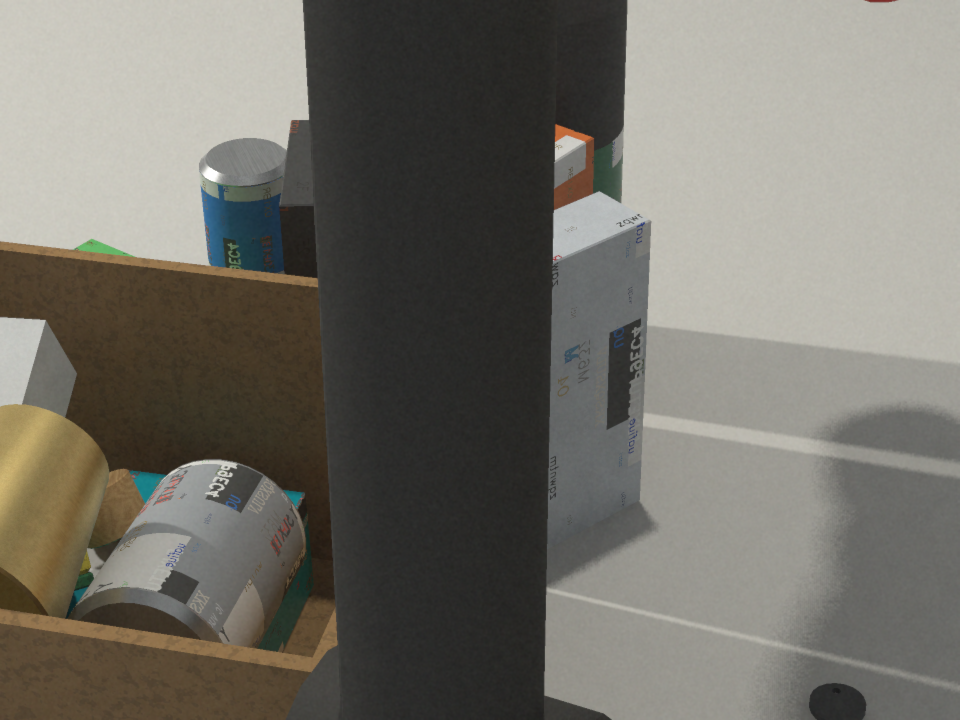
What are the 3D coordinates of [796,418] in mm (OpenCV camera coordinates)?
(180, 33, 1140)

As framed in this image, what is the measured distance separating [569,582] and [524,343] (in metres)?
0.498

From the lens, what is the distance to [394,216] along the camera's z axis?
1.665 feet

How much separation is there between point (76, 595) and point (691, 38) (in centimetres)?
81.0

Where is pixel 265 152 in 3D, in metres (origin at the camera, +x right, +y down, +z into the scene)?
(-0.121, -0.117, 1.130)

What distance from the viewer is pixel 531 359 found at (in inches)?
21.52

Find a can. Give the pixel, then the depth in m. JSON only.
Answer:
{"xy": [202, 558], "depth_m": 0.824}

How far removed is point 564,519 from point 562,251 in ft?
0.526

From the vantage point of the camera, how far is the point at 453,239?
0.511 m

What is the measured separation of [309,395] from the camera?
979 mm

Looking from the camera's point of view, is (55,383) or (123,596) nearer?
(123,596)

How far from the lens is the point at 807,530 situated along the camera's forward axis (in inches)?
41.58

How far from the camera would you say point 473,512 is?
56.0cm

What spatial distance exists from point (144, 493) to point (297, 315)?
0.122 m

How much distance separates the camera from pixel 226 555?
83.3 cm

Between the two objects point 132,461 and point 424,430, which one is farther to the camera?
point 132,461

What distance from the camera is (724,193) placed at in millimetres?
1357

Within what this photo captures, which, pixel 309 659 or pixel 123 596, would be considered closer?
pixel 309 659
